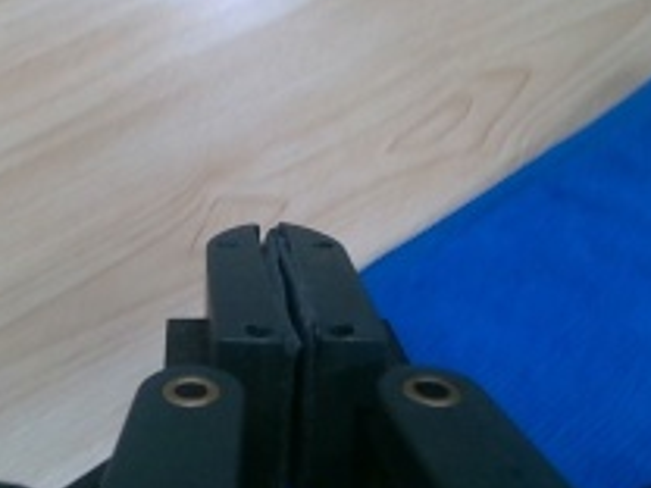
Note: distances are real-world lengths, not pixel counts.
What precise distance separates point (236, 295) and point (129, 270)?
9.3cm

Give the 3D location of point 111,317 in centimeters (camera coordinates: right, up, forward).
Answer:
(-5.5, -1.9, 16.8)

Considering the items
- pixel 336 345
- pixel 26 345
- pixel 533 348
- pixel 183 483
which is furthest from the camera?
pixel 533 348

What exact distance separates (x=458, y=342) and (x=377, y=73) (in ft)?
0.310

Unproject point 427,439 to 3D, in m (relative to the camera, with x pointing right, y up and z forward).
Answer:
(0.009, -0.019, 0.067)

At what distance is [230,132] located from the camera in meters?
0.205

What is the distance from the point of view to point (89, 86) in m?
0.205

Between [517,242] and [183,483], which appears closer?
[183,483]

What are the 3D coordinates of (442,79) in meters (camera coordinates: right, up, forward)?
(0.037, 0.053, 0.231)

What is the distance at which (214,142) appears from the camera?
0.202m

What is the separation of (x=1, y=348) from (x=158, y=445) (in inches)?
4.53

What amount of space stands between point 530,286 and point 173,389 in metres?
0.139

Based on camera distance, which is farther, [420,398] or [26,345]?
[26,345]

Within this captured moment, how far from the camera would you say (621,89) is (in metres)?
0.241

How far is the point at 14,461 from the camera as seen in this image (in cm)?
14.5

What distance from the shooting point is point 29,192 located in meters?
0.182

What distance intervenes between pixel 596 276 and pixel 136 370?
0.125 meters

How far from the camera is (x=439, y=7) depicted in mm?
249

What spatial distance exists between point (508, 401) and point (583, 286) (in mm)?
42

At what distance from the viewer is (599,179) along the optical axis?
8.52 inches

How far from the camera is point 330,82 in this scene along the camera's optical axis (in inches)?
8.73

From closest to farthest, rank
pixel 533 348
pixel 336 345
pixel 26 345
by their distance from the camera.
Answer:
pixel 336 345 → pixel 26 345 → pixel 533 348
